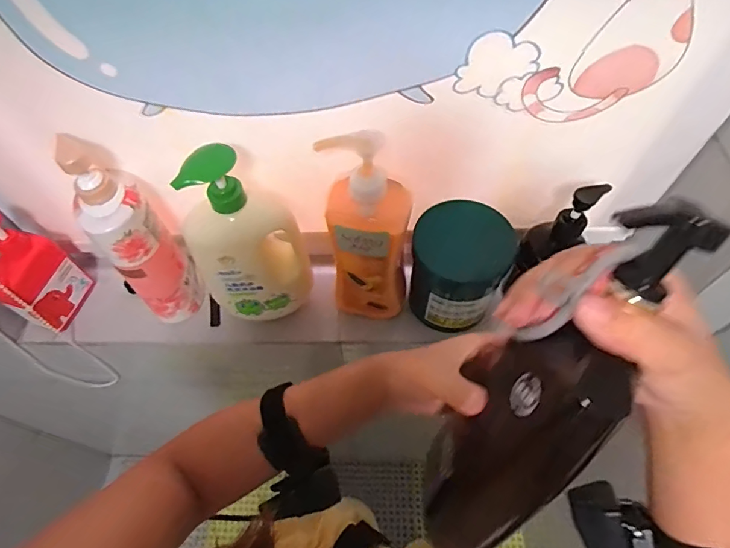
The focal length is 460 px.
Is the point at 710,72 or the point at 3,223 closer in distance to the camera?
the point at 710,72

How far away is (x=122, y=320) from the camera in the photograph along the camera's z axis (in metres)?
0.612

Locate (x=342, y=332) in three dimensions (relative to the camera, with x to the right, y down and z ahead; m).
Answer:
(-0.032, 0.080, 0.615)

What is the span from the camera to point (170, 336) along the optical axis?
634 mm

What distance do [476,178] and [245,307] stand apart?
12.32 inches

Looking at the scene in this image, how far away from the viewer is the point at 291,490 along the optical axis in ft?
1.271

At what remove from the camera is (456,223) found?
0.536m

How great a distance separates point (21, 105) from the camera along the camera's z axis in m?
0.542

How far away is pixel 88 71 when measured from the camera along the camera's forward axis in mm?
372

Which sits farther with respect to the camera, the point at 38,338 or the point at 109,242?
the point at 38,338

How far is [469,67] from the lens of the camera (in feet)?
1.249

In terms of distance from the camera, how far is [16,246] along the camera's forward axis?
1.707 feet

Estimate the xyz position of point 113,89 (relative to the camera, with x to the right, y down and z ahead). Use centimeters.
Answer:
(-22.4, -16.3, 39.0)

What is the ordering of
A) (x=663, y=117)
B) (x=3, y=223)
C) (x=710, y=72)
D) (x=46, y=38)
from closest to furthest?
(x=46, y=38) → (x=710, y=72) → (x=663, y=117) → (x=3, y=223)

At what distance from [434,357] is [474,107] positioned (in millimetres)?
241

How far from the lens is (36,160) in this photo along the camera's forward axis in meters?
0.642

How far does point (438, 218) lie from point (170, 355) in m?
1.162

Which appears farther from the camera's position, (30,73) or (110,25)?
(30,73)

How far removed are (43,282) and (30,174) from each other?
228 millimetres

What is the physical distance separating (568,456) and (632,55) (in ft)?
1.064

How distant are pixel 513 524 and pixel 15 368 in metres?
1.191

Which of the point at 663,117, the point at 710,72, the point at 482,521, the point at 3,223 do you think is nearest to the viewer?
the point at 482,521

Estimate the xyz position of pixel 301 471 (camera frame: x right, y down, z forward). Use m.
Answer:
(-0.056, 0.172, 0.393)
